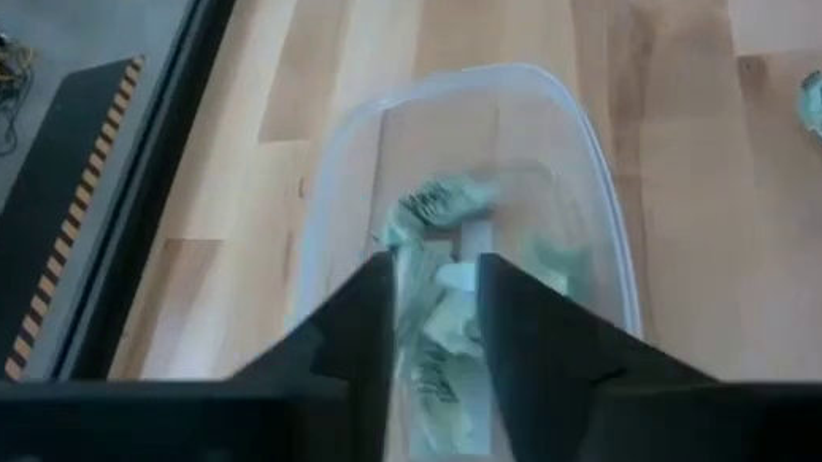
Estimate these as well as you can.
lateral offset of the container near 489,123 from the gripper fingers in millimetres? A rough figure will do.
Probably 32 millimeters to the right.
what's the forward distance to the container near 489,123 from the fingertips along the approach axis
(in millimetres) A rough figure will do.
I'd say 120 millimeters.
